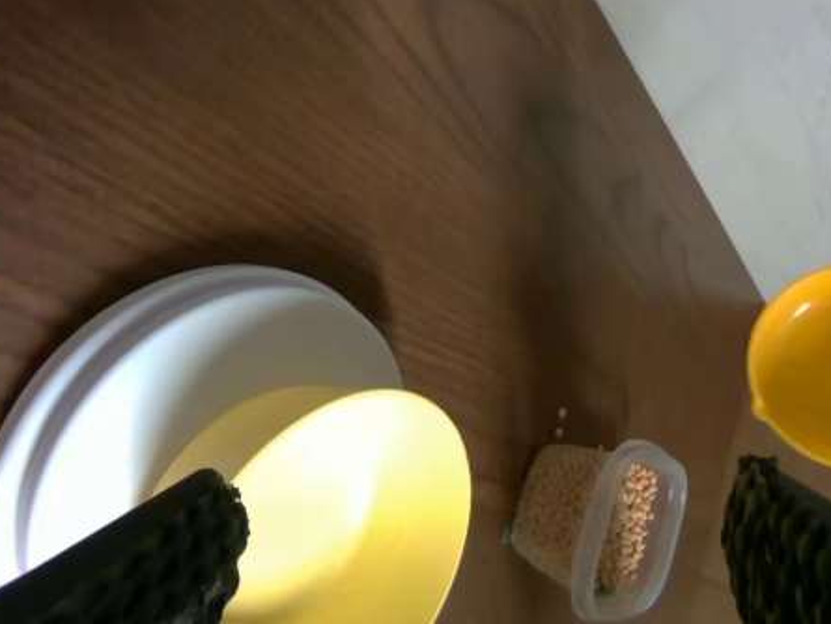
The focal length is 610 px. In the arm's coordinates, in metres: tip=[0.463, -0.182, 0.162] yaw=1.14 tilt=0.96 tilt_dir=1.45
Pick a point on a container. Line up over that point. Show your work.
Container: pixel (600, 510)
Where the gripper would land: (89, 340)
Error right in the picture ≈ 0.251 m
Error up in the picture ≈ -0.160 m
Picture right, in the arm's axes = (cos(yaw), sin(yaw)) = (cos(1.14), sin(1.14)) = (0.418, 0.909)
Picture up, in the arm's axes = (-sin(yaw), cos(yaw)) = (-0.909, 0.418)
Move = error right × picture right + error up × picture up = 0.251 × (0.418, 0.909) + (-0.160) × (-0.909, 0.418) = (0.250, 0.161) m
Target = tip + move = (0.463, -0.182) + (0.250, 0.161) = (0.713, -0.021) m
Distance to move = √(0.250² + 0.161²) = 0.297 m
Lined up before the move (within 0.02 m)? 0.297 ≥ 0.02, so no
